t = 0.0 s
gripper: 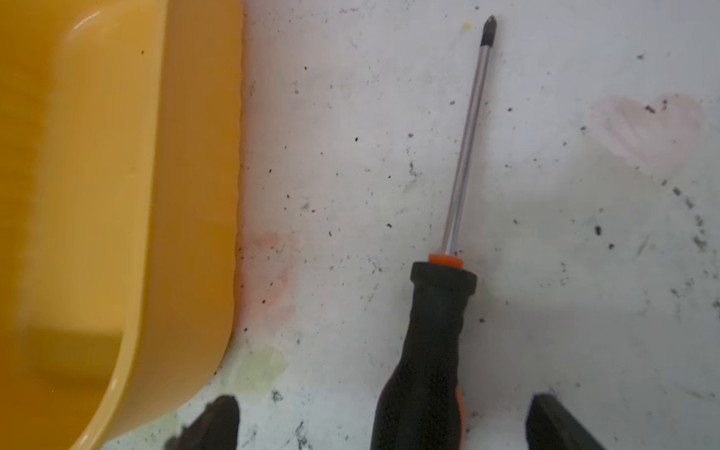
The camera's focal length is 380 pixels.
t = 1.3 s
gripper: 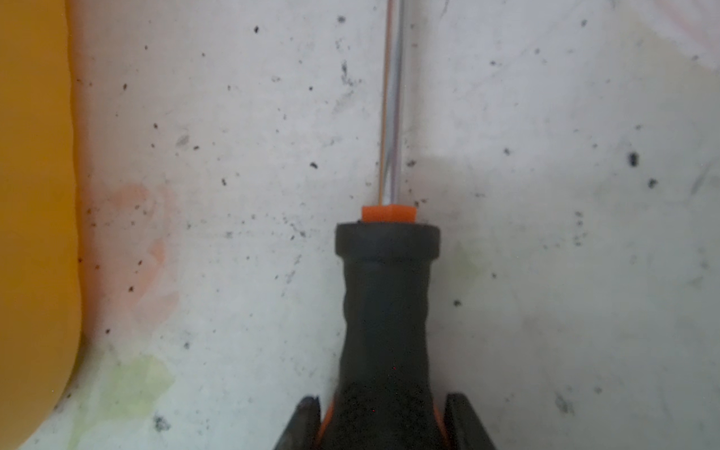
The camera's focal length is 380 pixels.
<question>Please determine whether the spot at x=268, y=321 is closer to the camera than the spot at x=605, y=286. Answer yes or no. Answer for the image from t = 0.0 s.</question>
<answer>No.</answer>
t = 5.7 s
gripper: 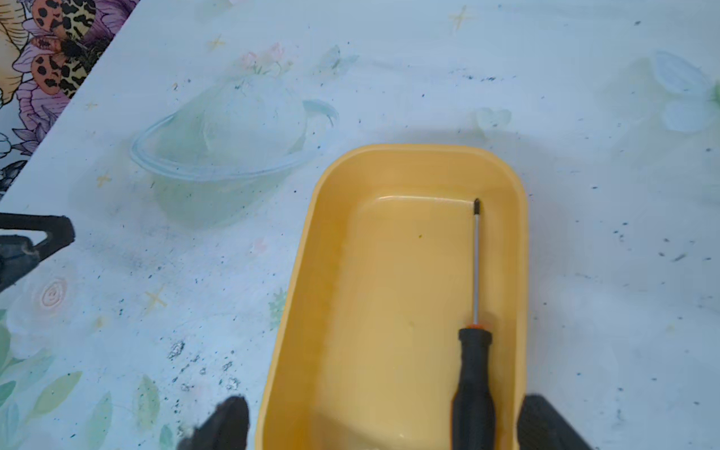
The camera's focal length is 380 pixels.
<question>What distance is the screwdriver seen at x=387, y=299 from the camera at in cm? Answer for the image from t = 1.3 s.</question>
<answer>8.5 cm.</answer>
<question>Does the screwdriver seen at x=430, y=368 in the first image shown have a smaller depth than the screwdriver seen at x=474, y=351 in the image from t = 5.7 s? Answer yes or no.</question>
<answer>Yes.</answer>
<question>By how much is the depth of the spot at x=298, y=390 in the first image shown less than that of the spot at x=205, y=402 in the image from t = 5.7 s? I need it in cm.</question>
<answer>18.2 cm.</answer>
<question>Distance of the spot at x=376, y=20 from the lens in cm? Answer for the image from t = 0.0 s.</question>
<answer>18.3 cm.</answer>
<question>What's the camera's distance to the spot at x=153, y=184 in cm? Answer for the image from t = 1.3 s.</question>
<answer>12.0 cm.</answer>
